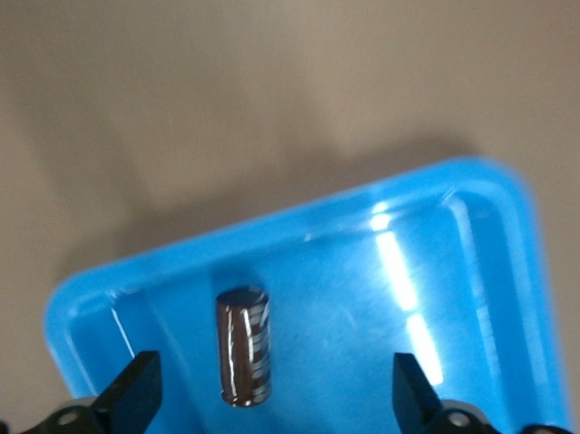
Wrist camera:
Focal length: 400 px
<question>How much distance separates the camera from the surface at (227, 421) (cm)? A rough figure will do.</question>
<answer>~25 cm.</answer>
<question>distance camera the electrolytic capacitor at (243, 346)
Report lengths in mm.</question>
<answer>~212 mm.</answer>
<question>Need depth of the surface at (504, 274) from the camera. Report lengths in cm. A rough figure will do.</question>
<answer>~21 cm.</answer>
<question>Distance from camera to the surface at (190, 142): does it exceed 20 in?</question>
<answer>No.</answer>
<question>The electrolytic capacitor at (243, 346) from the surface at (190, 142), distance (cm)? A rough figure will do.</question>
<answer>~11 cm.</answer>
